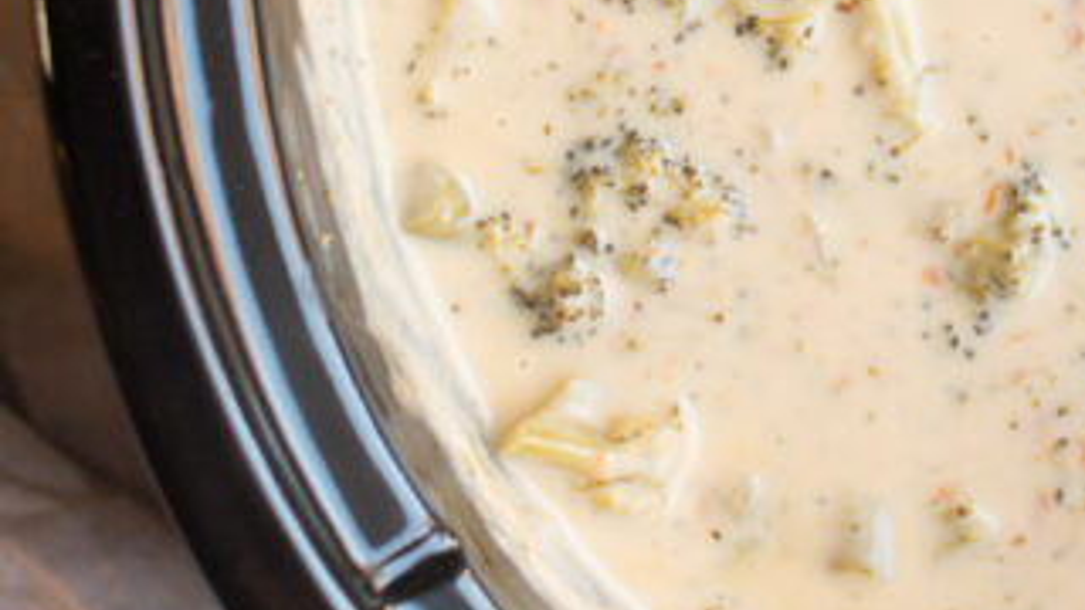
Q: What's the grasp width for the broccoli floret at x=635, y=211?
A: About 34 mm across.
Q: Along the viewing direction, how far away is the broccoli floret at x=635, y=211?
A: Close to 506 mm.
